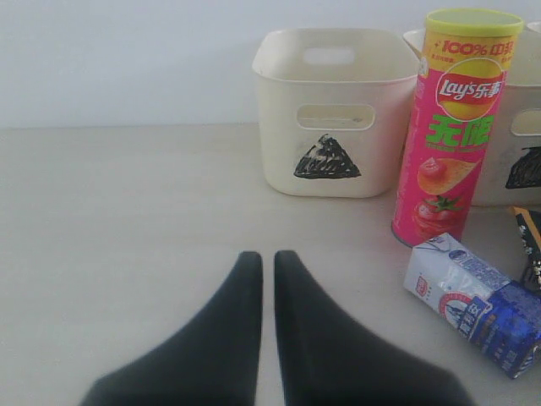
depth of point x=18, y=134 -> Point x=18, y=134 sits about 68.6 cm away.
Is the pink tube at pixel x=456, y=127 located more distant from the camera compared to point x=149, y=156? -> Nope.
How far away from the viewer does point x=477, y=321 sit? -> 29.2 cm or so.
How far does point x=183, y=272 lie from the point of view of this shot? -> Its depth is about 39.7 cm.
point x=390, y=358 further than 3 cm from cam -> Yep.
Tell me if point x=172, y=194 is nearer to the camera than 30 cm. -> Nope.
